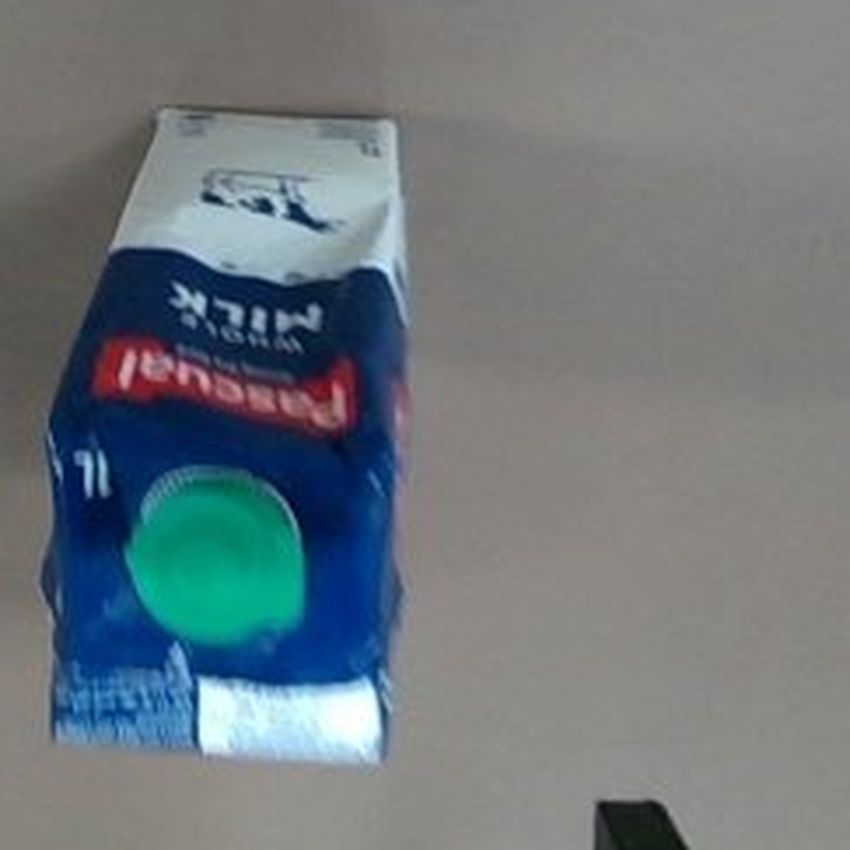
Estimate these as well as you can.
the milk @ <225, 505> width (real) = 7cm
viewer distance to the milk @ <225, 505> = 26cm
